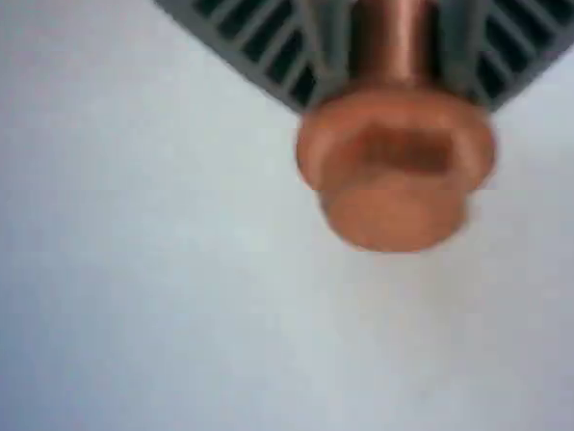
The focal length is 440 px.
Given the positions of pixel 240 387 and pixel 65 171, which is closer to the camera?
pixel 65 171

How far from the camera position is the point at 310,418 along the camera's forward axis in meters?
0.19

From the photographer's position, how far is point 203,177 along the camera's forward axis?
125 millimetres

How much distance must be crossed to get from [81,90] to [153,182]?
3.0cm

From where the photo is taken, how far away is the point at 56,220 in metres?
0.13

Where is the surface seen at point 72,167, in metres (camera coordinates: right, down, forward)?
(-0.061, -0.014, 0.123)

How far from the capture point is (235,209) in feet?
0.43

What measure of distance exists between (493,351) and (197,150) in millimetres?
129

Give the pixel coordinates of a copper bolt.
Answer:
(394, 173)

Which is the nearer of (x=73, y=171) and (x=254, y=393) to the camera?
(x=73, y=171)

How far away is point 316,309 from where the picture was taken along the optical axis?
0.500 feet

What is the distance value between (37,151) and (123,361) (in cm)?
8.7

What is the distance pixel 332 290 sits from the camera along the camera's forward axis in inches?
5.83

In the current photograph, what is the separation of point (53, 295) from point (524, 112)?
0.15 m

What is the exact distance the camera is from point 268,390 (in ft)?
0.58

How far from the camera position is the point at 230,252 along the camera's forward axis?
0.14 metres

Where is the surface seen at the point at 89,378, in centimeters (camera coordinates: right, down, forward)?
(-7.8, 6.4, 17.1)
